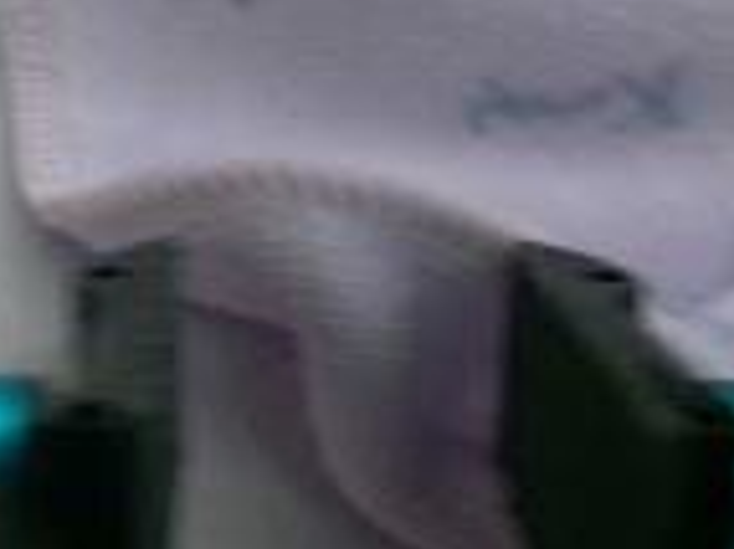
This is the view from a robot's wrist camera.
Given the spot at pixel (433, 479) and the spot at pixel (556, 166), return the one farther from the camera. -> The spot at pixel (556, 166)
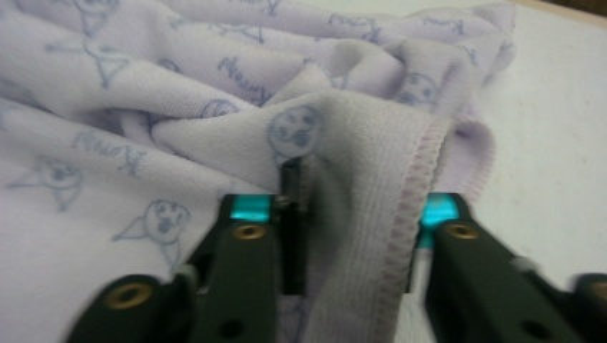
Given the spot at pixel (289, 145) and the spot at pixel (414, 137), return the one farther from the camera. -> The spot at pixel (289, 145)
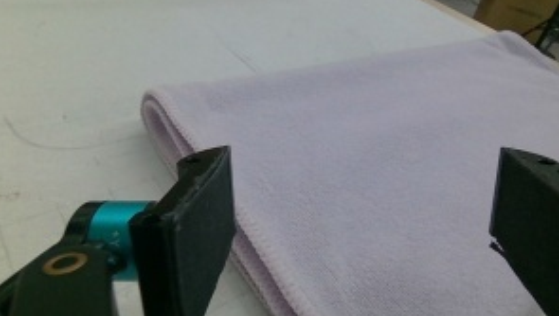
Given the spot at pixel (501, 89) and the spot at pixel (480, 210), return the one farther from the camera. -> The spot at pixel (501, 89)
